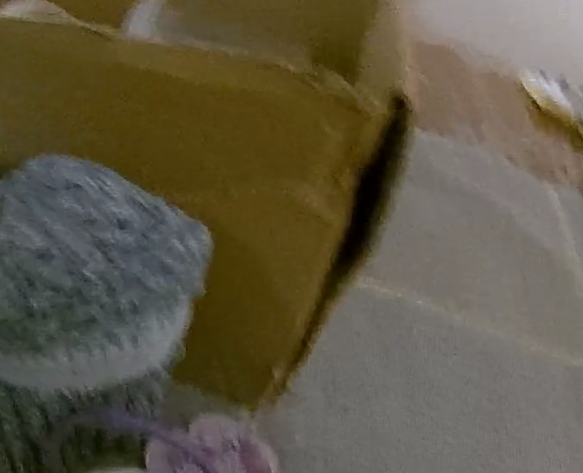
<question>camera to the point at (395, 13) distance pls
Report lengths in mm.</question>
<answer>189 mm</answer>
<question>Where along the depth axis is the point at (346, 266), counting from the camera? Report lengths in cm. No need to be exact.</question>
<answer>15 cm</answer>
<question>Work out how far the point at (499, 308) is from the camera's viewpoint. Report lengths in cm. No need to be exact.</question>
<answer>26 cm</answer>
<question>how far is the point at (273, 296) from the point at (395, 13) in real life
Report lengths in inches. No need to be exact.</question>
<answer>4 in</answer>
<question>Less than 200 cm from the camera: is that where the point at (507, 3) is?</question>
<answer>yes</answer>
